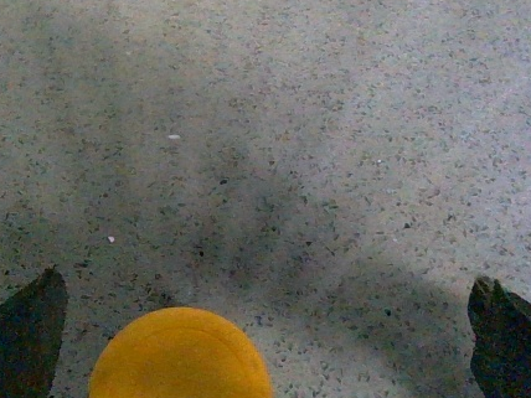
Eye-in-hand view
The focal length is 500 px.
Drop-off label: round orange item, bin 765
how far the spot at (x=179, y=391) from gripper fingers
25 mm in a straight line.

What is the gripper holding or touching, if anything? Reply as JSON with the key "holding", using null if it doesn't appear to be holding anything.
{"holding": null}

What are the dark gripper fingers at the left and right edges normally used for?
They are normally used for grasping and holding objects.

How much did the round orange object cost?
I can't tell its price from the photo.

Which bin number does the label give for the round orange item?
Bin 765

